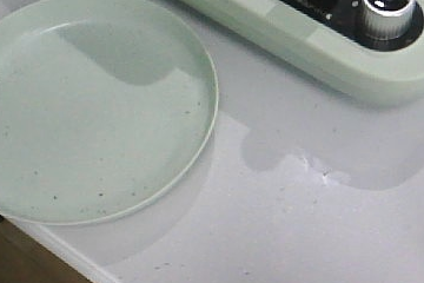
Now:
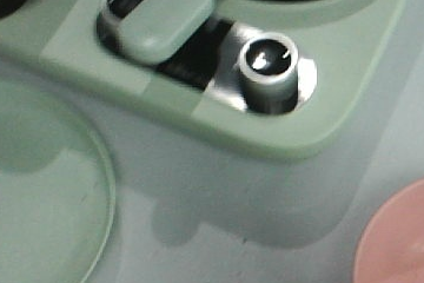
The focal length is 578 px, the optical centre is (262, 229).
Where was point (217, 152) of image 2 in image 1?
[314, 94]
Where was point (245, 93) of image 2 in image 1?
[358, 29]
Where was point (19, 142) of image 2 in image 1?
[135, 57]
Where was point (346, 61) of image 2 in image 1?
out of view
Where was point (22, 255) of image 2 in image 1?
[123, 152]
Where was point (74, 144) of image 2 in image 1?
[185, 66]
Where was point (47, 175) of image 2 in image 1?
[156, 88]
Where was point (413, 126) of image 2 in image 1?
out of view
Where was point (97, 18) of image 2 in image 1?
out of view
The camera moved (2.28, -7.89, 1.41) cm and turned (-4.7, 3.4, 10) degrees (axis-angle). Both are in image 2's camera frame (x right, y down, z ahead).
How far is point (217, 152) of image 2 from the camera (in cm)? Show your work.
In image 1: (314, 94)
Lens distortion: small
Without the rotation = (314, 94) rotated by (4.7, -3.4, -10) degrees = (252, 39)
Shift in y = 39 - 152 = -113 px
Pixels from centre = 39 - 229 = -190 px
Depth = (focal length · move down - pixels from centre · move ahead) / shift = (578 · (-7.89) - (-190) · 1.41) / (-113) = (-4560.42 - (-267.9)) / (-113) = -4292.52 / (-113) = 38.0 cm
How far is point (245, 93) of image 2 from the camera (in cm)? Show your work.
In image 1: (358, 29)
Lens distortion: small
Without the rotation = (358, 29) rotated by (4.7, -3.4, -10) degrees = (285, -35)
Shift in y = -35 - 93 = -128 px
Pixels from centre = -35 - 229 = -264 px
Depth = (focal length · move down - pixels from centre · move ahead) / shift = (578 · (-7.89) - (-264) · 1.41) / (-128) = (-4560.42 - (-372.24)) / (-128) = -4188.18 / (-128) = 32.7 cm
